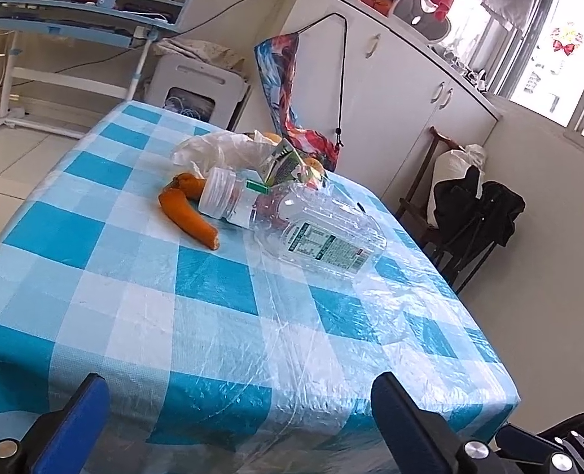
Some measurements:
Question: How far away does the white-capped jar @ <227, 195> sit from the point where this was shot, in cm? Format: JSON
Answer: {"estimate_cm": 26.7}

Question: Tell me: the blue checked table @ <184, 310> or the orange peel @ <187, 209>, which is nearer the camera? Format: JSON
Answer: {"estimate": "blue checked table"}

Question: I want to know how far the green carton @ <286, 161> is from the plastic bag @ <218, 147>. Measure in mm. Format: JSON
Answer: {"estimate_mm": 69}

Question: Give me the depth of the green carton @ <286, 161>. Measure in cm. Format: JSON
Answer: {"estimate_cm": 31.3}

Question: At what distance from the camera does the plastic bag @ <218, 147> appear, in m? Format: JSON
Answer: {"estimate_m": 0.326}

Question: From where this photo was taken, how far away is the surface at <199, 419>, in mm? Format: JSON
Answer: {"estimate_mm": 147}

